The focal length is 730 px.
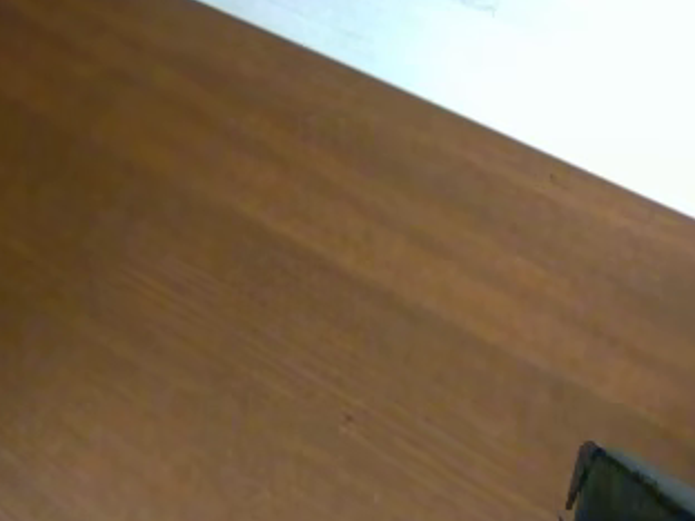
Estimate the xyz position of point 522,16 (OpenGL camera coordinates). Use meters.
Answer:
(0.103, 0.147, -0.449)

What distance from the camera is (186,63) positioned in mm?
566

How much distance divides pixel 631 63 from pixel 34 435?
438 millimetres

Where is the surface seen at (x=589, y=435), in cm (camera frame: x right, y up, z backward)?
(15.1, -11.1, -49.2)

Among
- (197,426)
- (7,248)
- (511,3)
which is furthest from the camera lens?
(7,248)

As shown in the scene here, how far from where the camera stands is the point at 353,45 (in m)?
0.550

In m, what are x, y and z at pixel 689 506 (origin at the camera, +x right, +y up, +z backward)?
(0.035, -0.025, -0.081)

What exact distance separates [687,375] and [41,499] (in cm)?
42.8

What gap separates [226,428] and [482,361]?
17.6cm

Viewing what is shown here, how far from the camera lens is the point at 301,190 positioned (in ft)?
1.756

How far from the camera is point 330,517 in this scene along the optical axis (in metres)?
0.461

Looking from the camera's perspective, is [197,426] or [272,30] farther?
[272,30]

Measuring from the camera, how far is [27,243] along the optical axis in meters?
0.505

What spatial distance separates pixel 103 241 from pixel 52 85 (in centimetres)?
14.6

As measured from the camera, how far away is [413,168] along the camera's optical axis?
548 mm

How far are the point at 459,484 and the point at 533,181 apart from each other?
0.222 meters

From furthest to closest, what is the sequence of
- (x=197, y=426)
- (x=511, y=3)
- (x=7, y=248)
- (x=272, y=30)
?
(x=272, y=30) → (x=7, y=248) → (x=197, y=426) → (x=511, y=3)

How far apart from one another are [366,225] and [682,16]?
229mm

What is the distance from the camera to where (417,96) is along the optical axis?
1.865 feet

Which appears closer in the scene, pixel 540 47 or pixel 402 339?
pixel 540 47

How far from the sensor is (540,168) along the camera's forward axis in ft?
1.820

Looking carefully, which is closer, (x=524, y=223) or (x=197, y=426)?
(x=197, y=426)

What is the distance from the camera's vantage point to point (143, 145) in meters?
0.538
